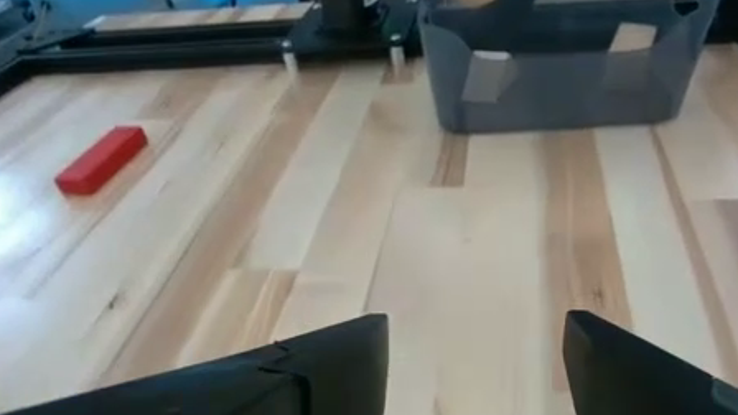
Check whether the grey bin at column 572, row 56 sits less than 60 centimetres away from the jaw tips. yes
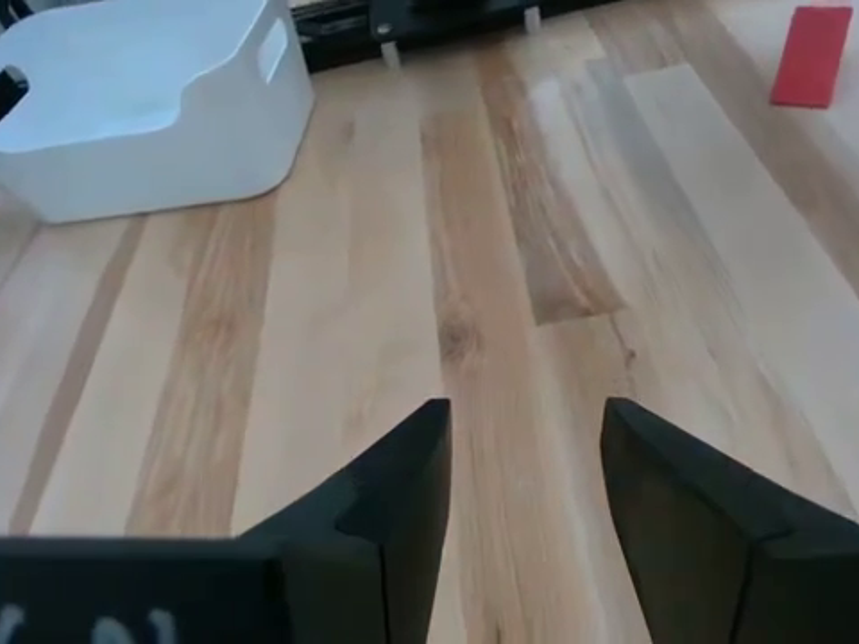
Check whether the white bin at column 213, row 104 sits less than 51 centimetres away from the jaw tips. yes
